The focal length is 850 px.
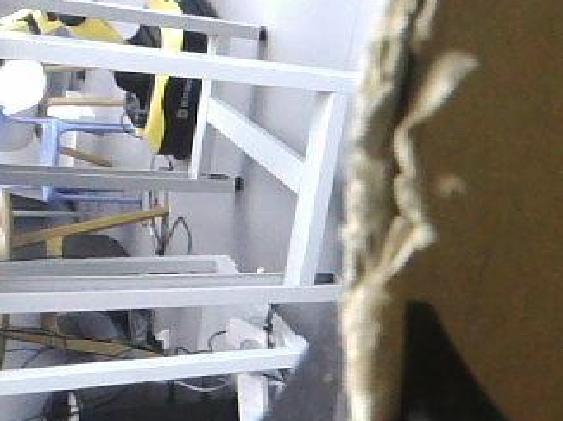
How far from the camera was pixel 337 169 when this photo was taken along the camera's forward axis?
249.3 cm

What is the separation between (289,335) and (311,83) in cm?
76.0

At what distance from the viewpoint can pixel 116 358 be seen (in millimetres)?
3588

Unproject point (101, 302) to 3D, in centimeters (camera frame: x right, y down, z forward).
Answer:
(-42.1, 21.5, 211.4)

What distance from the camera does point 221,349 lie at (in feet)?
8.92

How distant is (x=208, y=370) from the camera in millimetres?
2286

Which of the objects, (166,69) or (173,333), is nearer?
(166,69)

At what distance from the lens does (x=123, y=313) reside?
382.3 centimetres

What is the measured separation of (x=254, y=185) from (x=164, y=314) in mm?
814

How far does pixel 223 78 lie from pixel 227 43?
4.166 ft

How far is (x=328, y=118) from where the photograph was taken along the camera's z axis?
226.1 cm

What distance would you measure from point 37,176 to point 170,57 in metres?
1.46

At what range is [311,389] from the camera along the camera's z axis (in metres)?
0.09

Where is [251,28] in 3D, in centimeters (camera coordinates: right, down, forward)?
(-11.4, -68.4, 318.8)

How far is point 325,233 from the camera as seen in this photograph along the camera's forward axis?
8.312 ft

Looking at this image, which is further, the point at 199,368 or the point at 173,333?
the point at 173,333

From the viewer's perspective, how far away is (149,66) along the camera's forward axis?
1.99m

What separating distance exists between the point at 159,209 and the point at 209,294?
1.80 m

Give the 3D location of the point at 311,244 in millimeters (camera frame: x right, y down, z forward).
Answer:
(85, 93, 2391)

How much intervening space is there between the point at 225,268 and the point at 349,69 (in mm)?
1027
